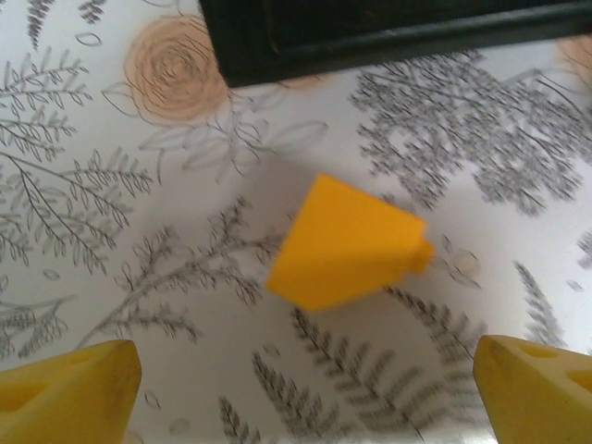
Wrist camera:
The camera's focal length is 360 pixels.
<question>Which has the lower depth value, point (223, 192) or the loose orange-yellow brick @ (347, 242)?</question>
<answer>The loose orange-yellow brick @ (347, 242)</answer>
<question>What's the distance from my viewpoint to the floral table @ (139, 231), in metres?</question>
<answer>0.12 m</answer>
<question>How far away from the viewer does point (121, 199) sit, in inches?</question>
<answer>5 in</answer>
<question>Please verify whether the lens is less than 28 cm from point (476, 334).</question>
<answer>Yes</answer>
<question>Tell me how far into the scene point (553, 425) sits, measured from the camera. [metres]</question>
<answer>0.07 m</answer>
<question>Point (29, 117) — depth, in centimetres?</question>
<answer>13 cm</answer>
